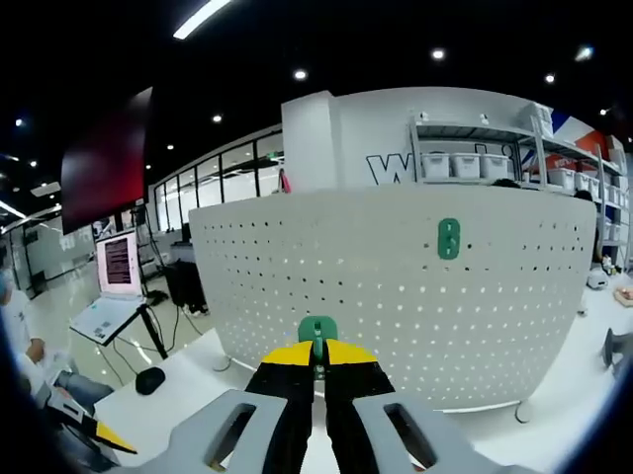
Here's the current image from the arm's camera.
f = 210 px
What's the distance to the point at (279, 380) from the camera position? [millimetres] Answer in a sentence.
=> The point at (279, 380) appears at a camera distance of 66 millimetres.
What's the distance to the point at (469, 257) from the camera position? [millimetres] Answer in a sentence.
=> The point at (469, 257) appears at a camera distance of 186 millimetres.
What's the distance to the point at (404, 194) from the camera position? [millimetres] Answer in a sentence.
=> The point at (404, 194) appears at a camera distance of 202 millimetres.
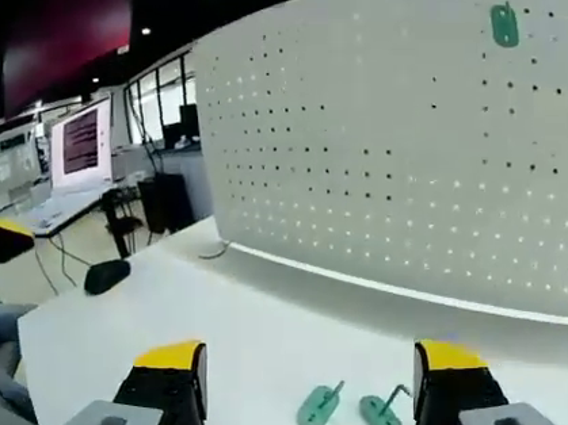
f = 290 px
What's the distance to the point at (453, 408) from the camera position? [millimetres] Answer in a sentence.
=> The point at (453, 408) appears at a camera distance of 52 millimetres.
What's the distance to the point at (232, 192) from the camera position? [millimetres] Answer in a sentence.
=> The point at (232, 192) appears at a camera distance of 463 millimetres.
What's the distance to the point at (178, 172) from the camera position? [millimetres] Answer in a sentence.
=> The point at (178, 172) appears at a camera distance of 2493 millimetres.
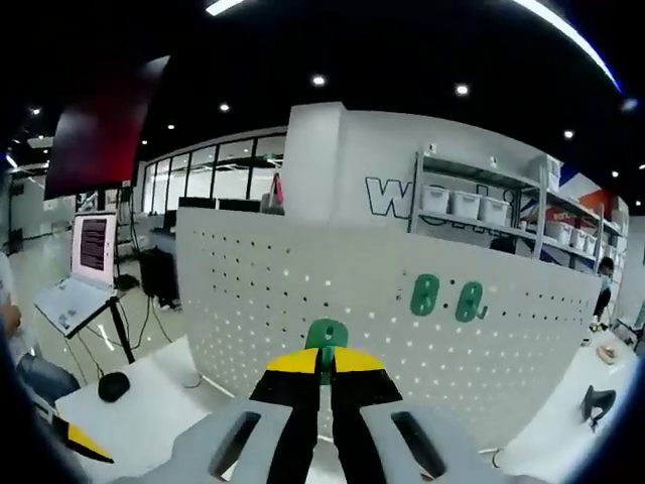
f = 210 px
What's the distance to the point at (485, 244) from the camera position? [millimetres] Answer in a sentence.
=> The point at (485, 244) appears at a camera distance of 2060 millimetres.
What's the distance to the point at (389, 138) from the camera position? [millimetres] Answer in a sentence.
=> The point at (389, 138) appears at a camera distance of 2321 millimetres.
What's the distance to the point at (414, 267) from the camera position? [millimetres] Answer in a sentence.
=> The point at (414, 267) appears at a camera distance of 196 millimetres.
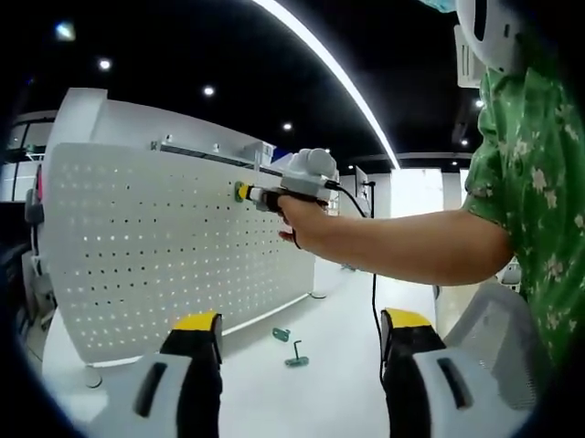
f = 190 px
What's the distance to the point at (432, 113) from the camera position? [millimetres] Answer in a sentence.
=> The point at (432, 113) appears at a camera distance of 2415 millimetres.
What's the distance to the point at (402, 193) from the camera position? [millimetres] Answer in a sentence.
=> The point at (402, 193) appears at a camera distance of 4884 millimetres.
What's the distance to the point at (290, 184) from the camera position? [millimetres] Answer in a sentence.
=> The point at (290, 184) appears at a camera distance of 291 millimetres.
